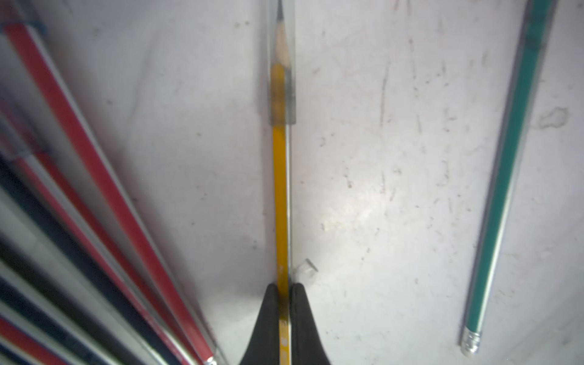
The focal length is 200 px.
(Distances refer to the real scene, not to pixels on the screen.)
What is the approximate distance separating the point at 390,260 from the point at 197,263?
0.300ft

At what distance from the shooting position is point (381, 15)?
0.238ft

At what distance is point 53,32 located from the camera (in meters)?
0.06

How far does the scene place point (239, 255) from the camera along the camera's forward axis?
9.1 centimetres

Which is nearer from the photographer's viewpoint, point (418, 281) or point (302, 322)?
point (302, 322)

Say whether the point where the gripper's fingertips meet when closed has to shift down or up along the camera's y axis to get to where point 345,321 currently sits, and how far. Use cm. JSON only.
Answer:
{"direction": "down", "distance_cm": 2.0}

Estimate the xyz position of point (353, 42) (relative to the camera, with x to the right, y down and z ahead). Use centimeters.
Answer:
(2.4, -4.6, 7.4)

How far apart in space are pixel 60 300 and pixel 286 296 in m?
0.09

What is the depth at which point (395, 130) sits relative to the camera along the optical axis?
8.4 cm

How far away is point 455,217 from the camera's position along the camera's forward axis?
0.10m

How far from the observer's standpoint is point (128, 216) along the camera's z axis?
7.7 cm

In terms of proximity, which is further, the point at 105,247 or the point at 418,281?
the point at 418,281

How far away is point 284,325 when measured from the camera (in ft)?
0.23

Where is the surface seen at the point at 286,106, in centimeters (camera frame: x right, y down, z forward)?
(0.0, -2.4, 7.1)

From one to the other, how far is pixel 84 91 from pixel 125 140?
0.059 ft

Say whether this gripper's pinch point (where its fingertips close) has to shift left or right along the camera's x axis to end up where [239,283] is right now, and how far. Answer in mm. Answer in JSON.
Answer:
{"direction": "left", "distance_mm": 22}

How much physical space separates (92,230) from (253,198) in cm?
6.0

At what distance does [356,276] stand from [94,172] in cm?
11.5

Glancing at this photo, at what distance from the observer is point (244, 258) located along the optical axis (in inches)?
3.62

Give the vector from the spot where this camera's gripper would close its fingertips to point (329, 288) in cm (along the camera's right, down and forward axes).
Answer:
(2.1, 0.0, 0.7)

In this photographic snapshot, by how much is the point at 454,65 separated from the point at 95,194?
14.6 cm

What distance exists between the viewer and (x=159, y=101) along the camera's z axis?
2.81 inches

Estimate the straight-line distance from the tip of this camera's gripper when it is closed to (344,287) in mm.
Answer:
29

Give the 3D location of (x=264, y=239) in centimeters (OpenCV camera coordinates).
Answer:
(-1.0, 2.5, 9.1)
